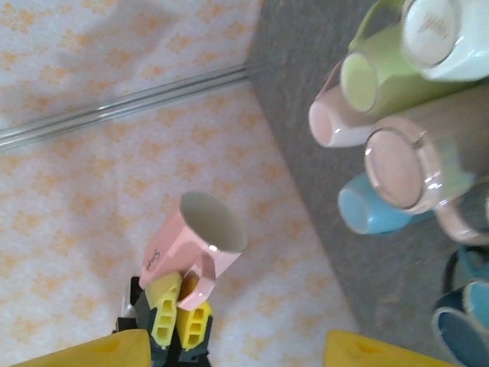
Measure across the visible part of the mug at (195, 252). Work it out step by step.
Actual span ≈ 7.6 cm
Edges: (159, 228), (222, 271)
Span in pixels = √((222 - 159)² + (271 - 228)²) = 76 px
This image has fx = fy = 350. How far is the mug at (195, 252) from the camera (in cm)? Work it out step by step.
Depth = focal length · actual span / span in pixels = 350 · 7.6 / 76 = 35.0 cm
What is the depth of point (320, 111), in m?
0.40
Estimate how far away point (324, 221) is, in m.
0.73
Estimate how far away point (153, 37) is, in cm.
66.7
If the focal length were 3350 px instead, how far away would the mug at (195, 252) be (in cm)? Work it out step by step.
Depth = focal length · actual span / span in pixels = 3350 · 7.6 / 76 = 335.0 cm
